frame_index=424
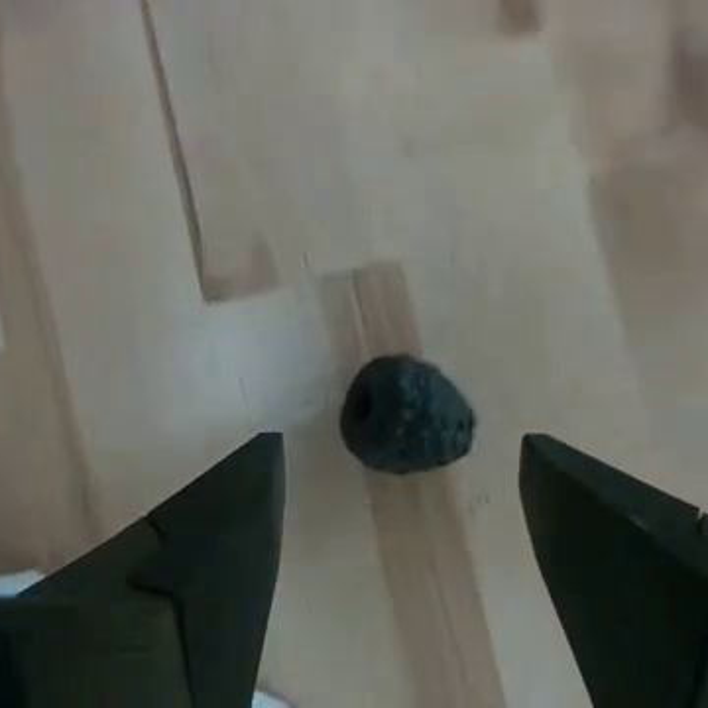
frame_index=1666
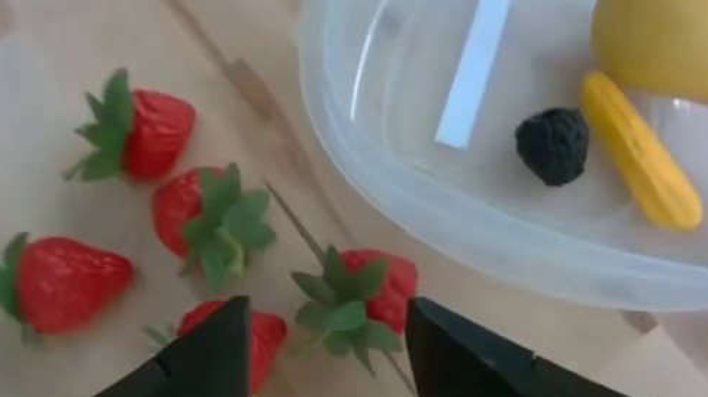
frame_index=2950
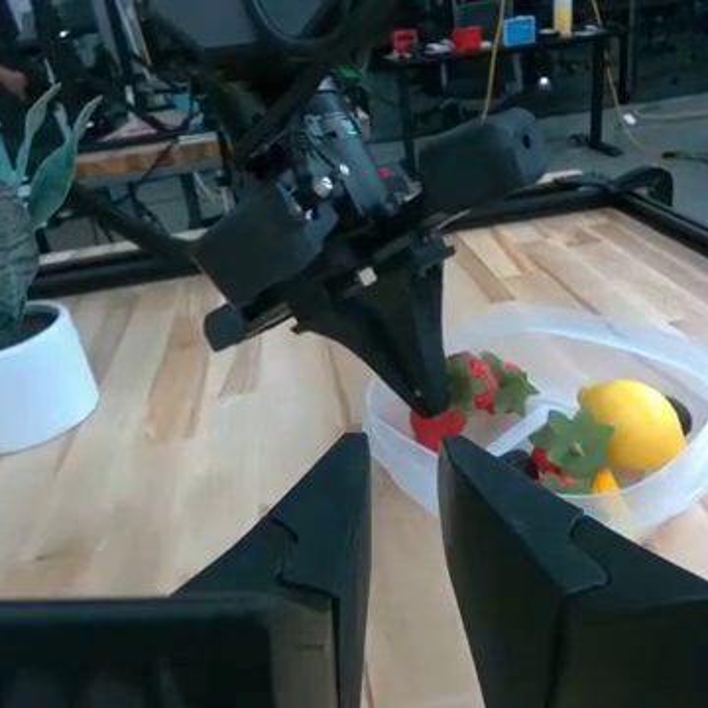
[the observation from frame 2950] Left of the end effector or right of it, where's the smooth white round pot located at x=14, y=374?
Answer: Left
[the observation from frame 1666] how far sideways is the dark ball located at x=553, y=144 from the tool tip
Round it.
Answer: Right 8 centimeters
